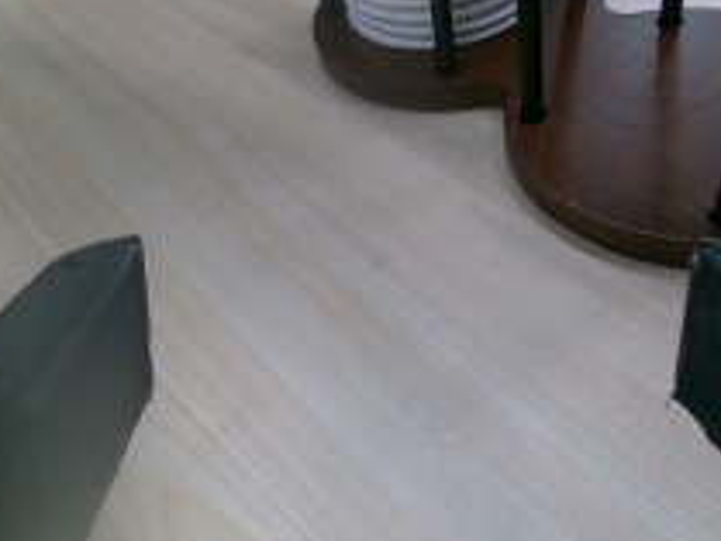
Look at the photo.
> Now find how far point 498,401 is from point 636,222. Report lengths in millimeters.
59
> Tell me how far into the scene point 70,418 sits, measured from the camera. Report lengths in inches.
3.0
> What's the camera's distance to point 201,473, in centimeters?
17.5
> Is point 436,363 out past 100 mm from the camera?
Yes
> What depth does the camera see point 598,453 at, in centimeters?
16.2
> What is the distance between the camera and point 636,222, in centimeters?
18.9
